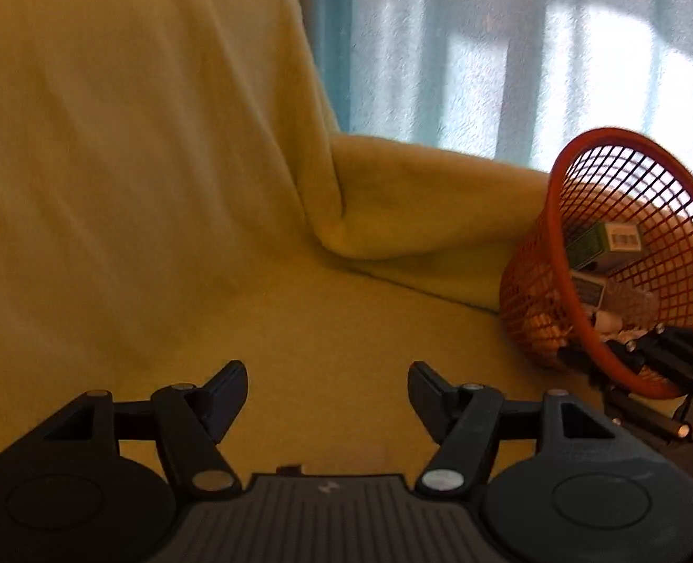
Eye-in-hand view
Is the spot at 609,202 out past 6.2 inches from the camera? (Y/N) Y
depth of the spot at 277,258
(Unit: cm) ~46.3 centimeters
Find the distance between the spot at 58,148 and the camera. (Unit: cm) ~18.4 centimeters
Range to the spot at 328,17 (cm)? ~49.9 centimeters
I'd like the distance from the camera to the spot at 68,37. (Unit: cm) ~16.2 centimeters
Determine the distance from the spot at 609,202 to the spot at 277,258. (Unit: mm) ~384 millimeters
